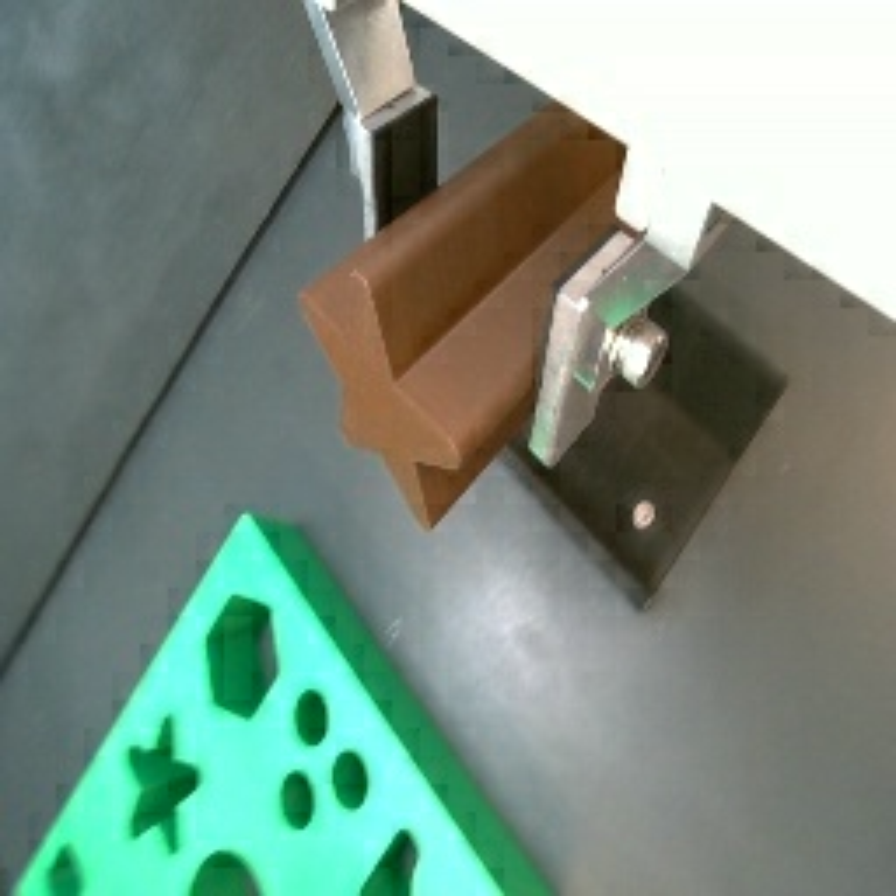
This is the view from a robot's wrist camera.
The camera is 313 mm above the work surface.
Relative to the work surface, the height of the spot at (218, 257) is 16 mm.
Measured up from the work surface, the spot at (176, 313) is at 19 mm.
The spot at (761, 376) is 37 mm above the work surface.
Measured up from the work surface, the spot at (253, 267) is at 0 mm.
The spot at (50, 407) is 47 mm above the work surface.
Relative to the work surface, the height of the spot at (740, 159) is 245 mm.
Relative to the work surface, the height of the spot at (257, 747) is 50 mm.
